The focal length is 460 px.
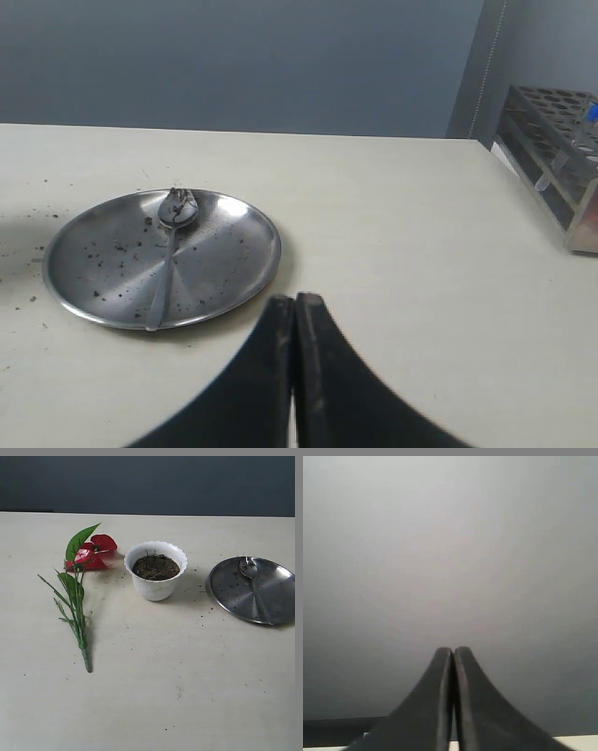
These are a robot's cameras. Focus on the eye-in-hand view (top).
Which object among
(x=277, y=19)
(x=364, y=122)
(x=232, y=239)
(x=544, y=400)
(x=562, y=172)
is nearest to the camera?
(x=544, y=400)

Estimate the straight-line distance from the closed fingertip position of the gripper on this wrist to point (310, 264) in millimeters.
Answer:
314

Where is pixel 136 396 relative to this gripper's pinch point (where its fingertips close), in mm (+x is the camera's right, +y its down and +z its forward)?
(-105, 94, 185)

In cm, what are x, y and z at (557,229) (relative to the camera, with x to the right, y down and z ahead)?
(27.7, 2.6, 49.6)

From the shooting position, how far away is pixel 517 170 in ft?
1.982

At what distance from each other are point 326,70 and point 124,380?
2.532 feet

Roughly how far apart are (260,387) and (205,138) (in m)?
0.602

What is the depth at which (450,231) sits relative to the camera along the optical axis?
498 mm

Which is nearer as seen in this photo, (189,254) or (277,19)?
(189,254)

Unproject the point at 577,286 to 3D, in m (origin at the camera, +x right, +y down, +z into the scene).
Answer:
(0.260, 0.077, 0.434)

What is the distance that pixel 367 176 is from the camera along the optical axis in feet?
1.943

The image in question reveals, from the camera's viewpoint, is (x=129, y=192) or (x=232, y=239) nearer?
(x=232, y=239)

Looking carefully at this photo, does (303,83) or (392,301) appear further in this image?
(303,83)

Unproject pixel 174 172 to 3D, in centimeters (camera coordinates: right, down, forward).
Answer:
(-15.1, -4.0, 56.3)

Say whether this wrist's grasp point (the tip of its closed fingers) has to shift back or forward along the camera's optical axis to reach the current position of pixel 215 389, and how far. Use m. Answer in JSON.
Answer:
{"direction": "back", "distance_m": 0.046}

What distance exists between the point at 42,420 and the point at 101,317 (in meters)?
0.078

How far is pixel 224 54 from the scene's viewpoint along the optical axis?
92.0 centimetres

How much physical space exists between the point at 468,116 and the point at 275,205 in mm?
674

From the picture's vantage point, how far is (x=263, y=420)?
0.065 metres

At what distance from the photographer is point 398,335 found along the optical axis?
0.367 m

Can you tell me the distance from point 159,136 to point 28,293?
0.320 m

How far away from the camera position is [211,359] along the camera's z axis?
0.334m

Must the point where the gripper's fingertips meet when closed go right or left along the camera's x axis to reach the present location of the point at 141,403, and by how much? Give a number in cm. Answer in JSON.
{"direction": "left", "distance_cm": 10.0}

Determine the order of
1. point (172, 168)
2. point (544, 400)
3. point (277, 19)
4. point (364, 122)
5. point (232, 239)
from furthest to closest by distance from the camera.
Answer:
point (364, 122) → point (277, 19) → point (172, 168) → point (232, 239) → point (544, 400)

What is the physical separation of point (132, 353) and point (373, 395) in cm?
30.1

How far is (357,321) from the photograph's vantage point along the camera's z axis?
0.376 metres

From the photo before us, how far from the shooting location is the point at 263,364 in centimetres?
8.2
